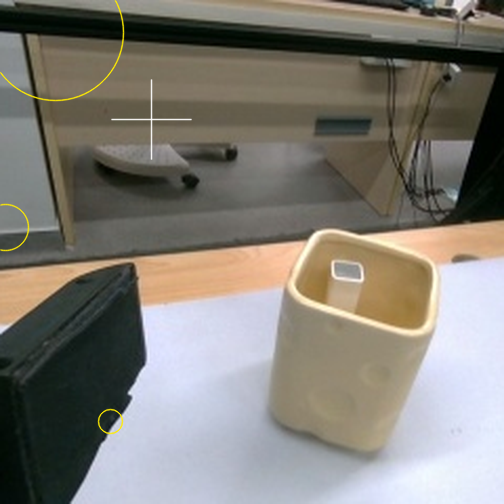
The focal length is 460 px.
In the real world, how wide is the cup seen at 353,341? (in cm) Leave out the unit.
7.9

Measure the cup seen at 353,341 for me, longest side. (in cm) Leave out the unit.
12.6

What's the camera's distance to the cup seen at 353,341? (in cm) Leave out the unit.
23.3

